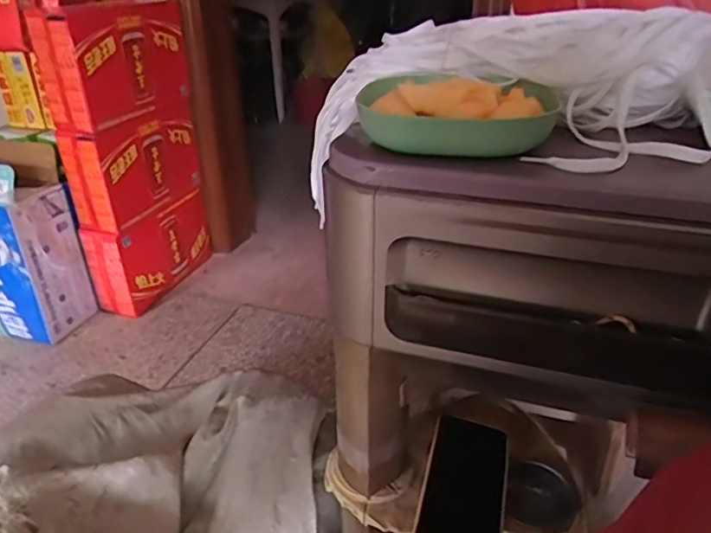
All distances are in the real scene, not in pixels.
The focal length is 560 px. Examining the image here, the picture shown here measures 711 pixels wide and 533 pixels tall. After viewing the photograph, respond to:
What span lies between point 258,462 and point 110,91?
3.527 feet

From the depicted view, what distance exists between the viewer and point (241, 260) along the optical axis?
201.0 centimetres

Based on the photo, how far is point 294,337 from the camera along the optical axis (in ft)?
5.17

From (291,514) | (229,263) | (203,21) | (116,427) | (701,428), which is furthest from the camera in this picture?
(229,263)

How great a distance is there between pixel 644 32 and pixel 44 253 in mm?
1448

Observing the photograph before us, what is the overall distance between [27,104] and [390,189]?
1579 mm

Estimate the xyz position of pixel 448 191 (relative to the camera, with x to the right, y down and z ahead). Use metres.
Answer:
(0.061, -0.049, 0.368)

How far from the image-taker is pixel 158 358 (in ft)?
4.90

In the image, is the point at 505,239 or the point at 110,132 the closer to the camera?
the point at 505,239

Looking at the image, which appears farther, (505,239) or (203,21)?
(203,21)

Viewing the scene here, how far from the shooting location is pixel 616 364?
38.0 centimetres

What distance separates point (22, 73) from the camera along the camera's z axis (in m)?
1.53

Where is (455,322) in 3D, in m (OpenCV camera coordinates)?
(0.072, 0.041, 0.409)

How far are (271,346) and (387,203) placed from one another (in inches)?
48.20

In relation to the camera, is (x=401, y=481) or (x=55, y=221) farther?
(x=55, y=221)

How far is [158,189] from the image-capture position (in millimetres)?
1671

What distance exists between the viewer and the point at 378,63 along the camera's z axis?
0.52 metres

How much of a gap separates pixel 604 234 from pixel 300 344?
126.9 cm

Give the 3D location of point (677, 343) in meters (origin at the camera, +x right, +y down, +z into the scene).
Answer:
(0.201, 0.048, 0.351)

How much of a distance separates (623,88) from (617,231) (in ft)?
0.48

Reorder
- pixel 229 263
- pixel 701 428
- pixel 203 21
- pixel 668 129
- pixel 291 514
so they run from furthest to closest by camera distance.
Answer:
pixel 229 263, pixel 203 21, pixel 291 514, pixel 668 129, pixel 701 428

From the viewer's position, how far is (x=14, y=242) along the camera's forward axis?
4.573 feet

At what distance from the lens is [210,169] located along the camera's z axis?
1.88 meters
